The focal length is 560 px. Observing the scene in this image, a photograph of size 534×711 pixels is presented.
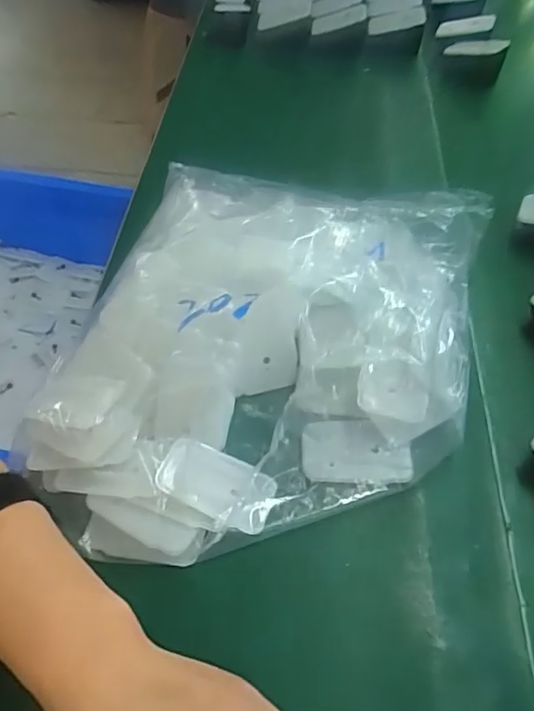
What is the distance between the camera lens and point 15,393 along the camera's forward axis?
2.085 ft

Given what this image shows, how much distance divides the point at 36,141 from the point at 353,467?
182.5cm

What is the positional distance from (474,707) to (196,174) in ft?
1.415

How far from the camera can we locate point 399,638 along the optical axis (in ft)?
0.971

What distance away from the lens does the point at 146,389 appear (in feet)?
1.166

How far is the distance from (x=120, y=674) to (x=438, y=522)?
0.191m

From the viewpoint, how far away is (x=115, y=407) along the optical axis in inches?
13.85

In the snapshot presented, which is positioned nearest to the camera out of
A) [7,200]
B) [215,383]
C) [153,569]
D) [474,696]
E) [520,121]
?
[474,696]

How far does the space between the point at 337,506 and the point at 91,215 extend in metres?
0.552

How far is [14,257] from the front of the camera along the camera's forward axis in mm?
764

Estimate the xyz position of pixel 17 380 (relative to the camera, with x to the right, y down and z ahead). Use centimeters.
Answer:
(-29.0, 2.9, 64.7)

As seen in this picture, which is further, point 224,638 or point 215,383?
point 215,383

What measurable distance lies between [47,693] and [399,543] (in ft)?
0.633

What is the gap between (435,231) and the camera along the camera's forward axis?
0.417 m

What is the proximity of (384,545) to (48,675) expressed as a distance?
184 millimetres

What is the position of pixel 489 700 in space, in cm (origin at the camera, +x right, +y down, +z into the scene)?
(11.2, 17.3, 27.9)

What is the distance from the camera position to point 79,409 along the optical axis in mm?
356

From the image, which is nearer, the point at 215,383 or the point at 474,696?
the point at 474,696

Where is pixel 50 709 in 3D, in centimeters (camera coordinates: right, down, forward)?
(-9.2, 15.0, 23.5)

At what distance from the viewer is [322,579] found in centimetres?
31.5

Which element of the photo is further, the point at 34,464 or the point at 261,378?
the point at 261,378

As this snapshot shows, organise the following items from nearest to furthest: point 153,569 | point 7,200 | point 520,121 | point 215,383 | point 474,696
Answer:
point 474,696 → point 153,569 → point 215,383 → point 7,200 → point 520,121

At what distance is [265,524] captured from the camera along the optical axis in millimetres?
324
